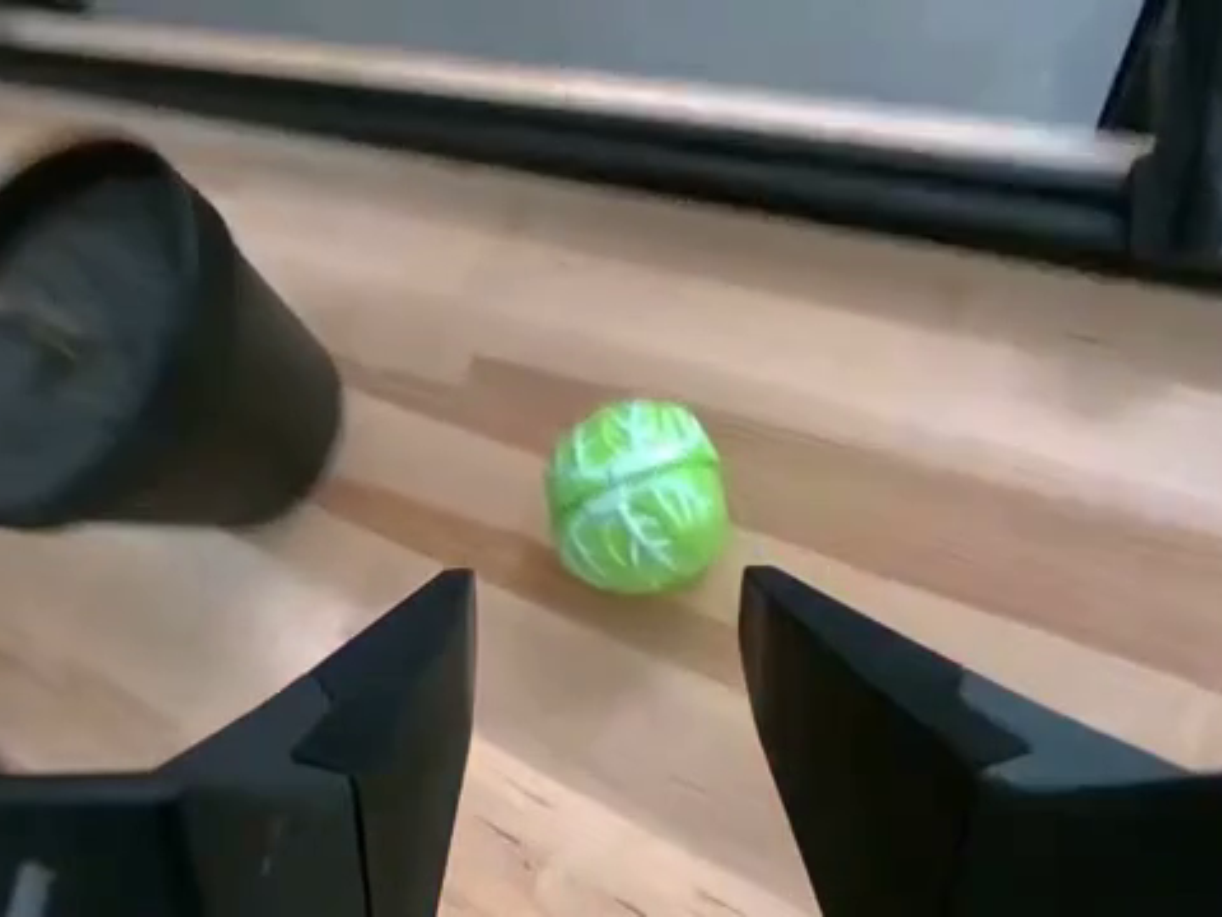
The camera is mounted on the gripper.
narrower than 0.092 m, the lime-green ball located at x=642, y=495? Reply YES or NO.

YES

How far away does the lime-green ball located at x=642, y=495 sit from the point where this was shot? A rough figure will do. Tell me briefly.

Maybe 0.21 m.

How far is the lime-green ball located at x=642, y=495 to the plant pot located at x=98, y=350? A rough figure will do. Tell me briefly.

Just about 0.16 m.

